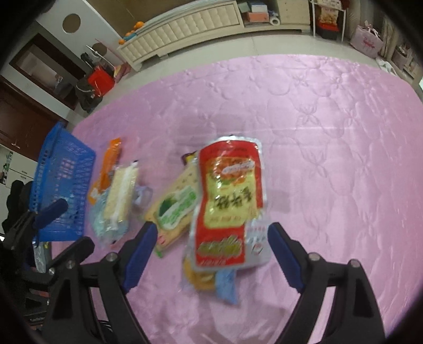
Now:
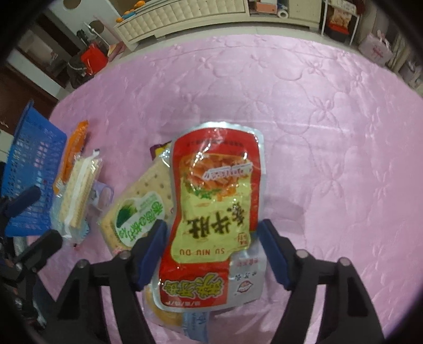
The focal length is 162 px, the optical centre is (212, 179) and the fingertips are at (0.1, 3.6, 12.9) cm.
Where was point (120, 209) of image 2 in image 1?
[162, 202]
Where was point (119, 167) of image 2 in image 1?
[156, 173]
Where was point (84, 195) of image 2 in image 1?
[128, 196]
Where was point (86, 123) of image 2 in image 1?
[119, 141]
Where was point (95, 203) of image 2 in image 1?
[137, 201]
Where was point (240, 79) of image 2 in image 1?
[243, 99]
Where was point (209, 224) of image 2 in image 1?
[229, 200]
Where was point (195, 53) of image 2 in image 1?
[205, 78]
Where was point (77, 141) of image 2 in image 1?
[112, 155]
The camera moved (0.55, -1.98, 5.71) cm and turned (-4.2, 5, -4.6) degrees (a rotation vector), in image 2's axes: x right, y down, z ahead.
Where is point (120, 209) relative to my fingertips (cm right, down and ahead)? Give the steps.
Same point in image 1: (162, 202)
Lens distortion: too large to triangulate
Depth by eye ~ 13.6 cm
Right of the camera ~ -8.8 cm
Down from the camera ~ 2.8 cm
From the fingertips = (right, down, depth) - fingertips = (-8.8, 2.8, 13.6) - (0.1, 3.6, 12.9) = (-8.9, -0.8, 0.7) cm
If I closed now, would that point be between the fingertips? no
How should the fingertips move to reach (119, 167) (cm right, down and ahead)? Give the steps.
Same point in image 1: (156, 173)
Lens distortion: too large to triangulate
Depth by eye ~ 16.8 cm
Right of the camera ~ -10.9 cm
Down from the camera ~ -1.5 cm
From the fingertips = (right, down, depth) - fingertips = (-10.9, -1.5, 16.8) - (0.1, 3.6, 12.9) = (-11.0, -5.1, 3.9) cm
If I closed now, would that point be between the fingertips? no
